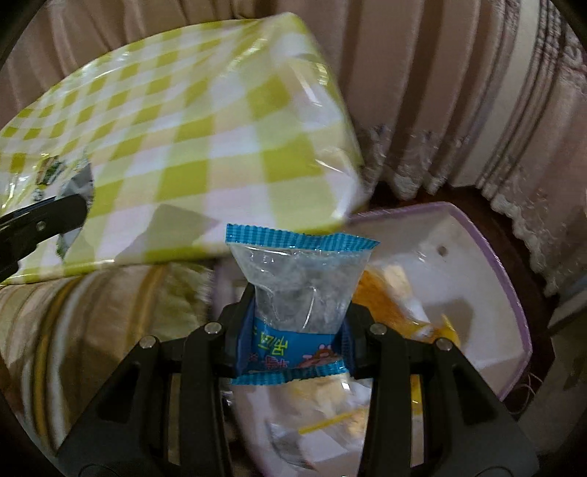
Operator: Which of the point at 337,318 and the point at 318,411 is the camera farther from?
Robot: That's the point at 318,411.
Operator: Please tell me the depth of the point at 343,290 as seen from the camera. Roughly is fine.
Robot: Somewhere near 9 cm.
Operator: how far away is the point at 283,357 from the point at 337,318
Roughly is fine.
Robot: That's roughly 3 cm.
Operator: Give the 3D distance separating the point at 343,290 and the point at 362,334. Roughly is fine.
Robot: About 2 cm, straight-line.
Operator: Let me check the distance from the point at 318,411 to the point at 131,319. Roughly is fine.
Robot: ~20 cm
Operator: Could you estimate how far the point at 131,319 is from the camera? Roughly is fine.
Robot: Its depth is about 10 cm.
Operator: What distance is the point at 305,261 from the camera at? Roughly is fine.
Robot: The depth is 9 cm.
